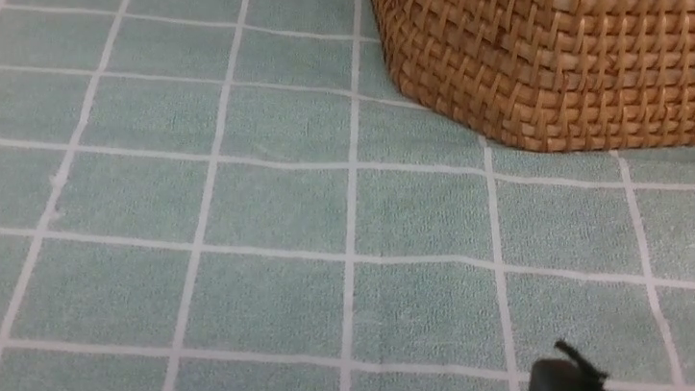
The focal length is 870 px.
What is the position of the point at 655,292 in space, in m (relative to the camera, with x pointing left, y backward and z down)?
(-0.095, -0.272, 0.030)

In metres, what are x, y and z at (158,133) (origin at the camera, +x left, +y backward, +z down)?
(0.066, -0.303, -0.022)

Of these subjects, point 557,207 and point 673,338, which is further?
point 557,207

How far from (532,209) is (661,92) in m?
0.06

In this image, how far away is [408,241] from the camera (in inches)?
10.93

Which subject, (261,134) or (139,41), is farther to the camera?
(139,41)

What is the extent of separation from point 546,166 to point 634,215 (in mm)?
34

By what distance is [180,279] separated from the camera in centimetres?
25.9

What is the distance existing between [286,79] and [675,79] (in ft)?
0.45

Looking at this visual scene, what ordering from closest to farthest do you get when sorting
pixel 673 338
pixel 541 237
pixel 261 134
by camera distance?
pixel 673 338 → pixel 541 237 → pixel 261 134

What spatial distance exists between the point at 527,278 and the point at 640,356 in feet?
0.13

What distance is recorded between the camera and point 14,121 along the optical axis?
0.30 m

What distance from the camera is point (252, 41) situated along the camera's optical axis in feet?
1.14

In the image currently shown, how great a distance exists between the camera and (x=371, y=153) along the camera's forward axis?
0.31 meters

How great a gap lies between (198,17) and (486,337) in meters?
0.18

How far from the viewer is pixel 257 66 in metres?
0.33

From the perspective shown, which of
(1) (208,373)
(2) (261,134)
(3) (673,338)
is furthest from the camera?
(2) (261,134)

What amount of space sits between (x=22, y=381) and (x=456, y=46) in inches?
6.91

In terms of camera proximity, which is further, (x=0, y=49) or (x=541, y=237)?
(x=0, y=49)

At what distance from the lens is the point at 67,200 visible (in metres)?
0.28

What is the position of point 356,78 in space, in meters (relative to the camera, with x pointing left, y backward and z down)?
(-0.003, -0.335, -0.045)

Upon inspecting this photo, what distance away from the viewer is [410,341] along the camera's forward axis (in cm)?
25.0

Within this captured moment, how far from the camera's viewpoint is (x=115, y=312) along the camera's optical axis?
0.813 feet
